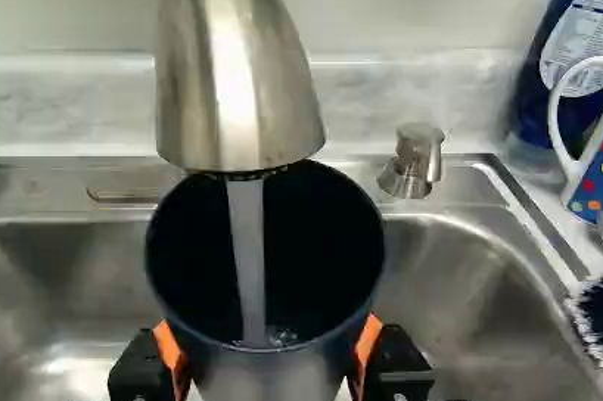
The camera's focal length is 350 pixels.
**Looking at the metal faucet at (410, 174), how wide is it (inches)?**
1.7

